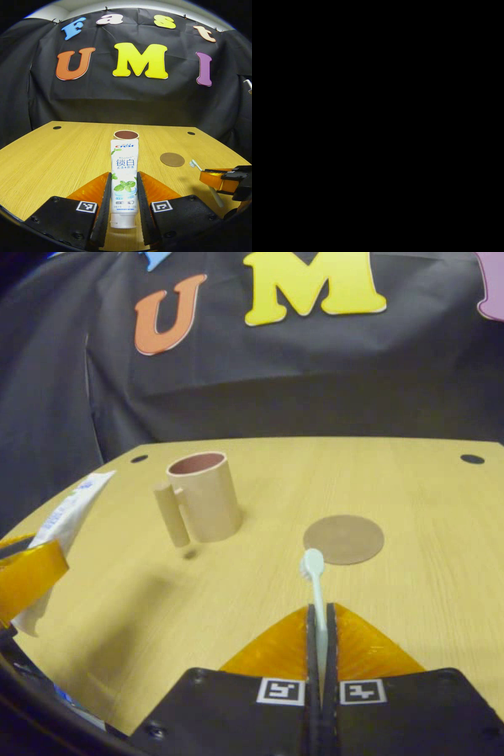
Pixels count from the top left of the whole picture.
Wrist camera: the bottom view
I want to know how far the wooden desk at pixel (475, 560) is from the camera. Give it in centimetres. About 19.8 centimetres
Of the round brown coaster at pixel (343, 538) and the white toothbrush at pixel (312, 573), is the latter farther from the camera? No
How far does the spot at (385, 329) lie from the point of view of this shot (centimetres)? About 42.3 centimetres
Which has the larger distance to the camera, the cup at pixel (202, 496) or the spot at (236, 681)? The cup at pixel (202, 496)
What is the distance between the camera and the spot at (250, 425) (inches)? About 28.5 inches
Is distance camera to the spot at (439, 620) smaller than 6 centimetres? No
